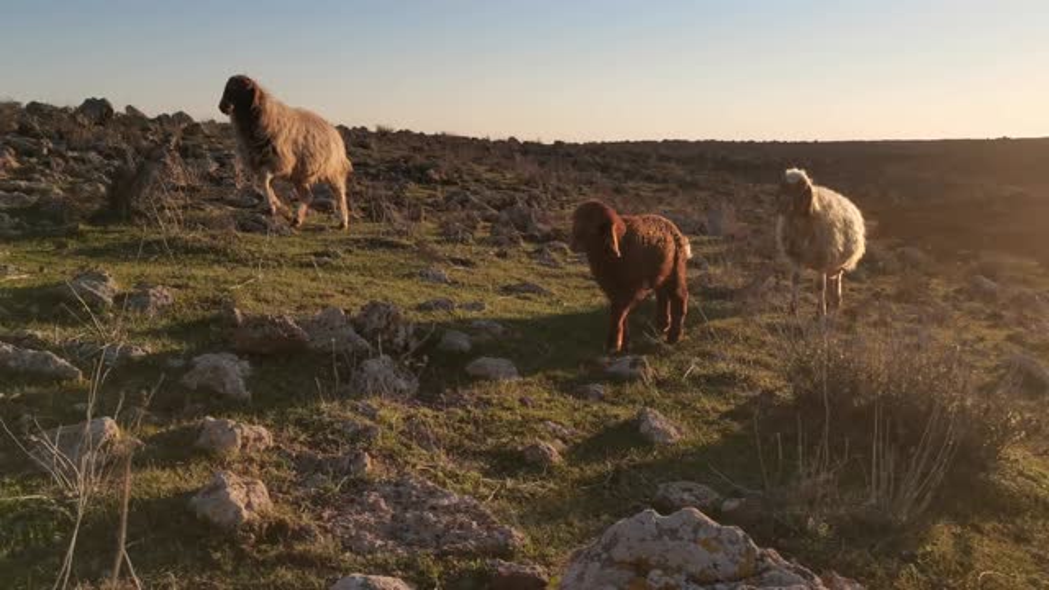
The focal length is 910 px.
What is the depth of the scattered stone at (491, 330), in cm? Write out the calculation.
Opposite edges: (470, 329), (507, 329)
Physical size ~ 31.5 cm
Size in pixels = 507 - 470 = 37 px
Depth = focal length * physical size / size in pixels = 910 * 31.5 / 37 = 774.7 cm
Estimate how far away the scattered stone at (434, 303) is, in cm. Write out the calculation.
Opposite edges: (416, 305), (456, 304)
Physical size ~ 36.8 cm
Size in pixels = sqrt((456 - 416)**2 + (305 - 304)**2) = 40 px
Depth = focal length * physical size / size in pixels = 910 * 36.8 / 40 = 837.2 cm
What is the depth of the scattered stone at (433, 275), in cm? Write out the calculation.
Opposite edges: (419, 273), (449, 276)
Physical size ~ 33.5 cm
Size in pixels = sqrt((449 - 419)**2 + (276 - 273)**2) = 30 px
Depth = focal length * physical size / size in pixels = 910 * 33.5 / 30 = 1016.2 cm
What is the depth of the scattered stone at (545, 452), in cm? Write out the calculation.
Opposite edges: (522, 451), (563, 456)
Physical size ~ 24.8 cm
Size in pixels = sqrt((563 - 522)**2 + (456 - 451)**2) = 41 px
Depth = focal length * physical size / size in pixels = 910 * 24.8 / 41 = 550.4 cm
